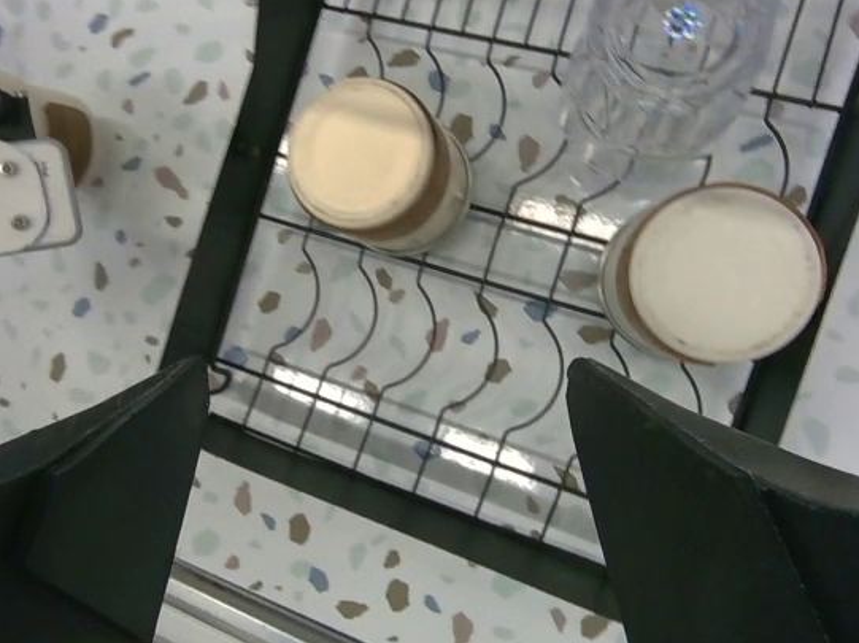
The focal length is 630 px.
How far is the dish rack near <388, 385> from the end of the gripper fingers in inches? No need to be exact. Number only. 9
